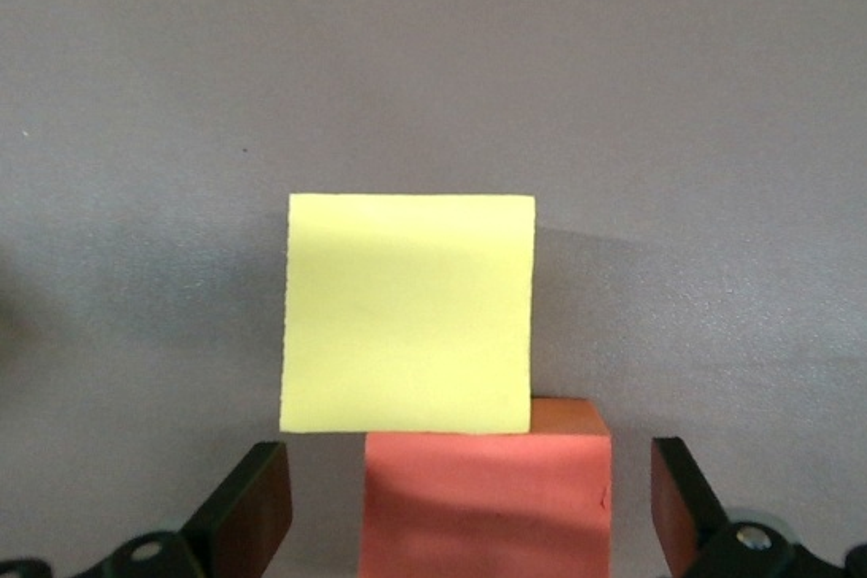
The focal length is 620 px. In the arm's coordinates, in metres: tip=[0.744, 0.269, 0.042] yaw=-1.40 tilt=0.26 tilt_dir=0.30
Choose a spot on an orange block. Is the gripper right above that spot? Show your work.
Orange block: at (473, 518)
Spot straight below the gripper: (471, 450)
Offset right in the image ≈ 0.002 m
Offset up in the image ≈ -0.013 m
Image right, in the arm's axes = (cos(yaw), sin(yaw)) = (cos(-1.40), sin(-1.40)) = (0.170, -0.985)
Image up, in the arm's axes = (-sin(yaw), cos(yaw)) = (0.985, 0.170)
Move = offset right · image right + offset up · image up = 0.002 · (0.170, -0.985) + (-0.013) · (0.985, 0.170) = (-0.012, -0.004) m
New position = tip + move = (0.744, 0.269) + (-0.012, -0.004) = (0.732, 0.265) m
Distance to move = √((-0.012)² + (-0.004)²) = 0.013 m
Lined up (within 0.02 m)? 0.013 < 0.02, so yes
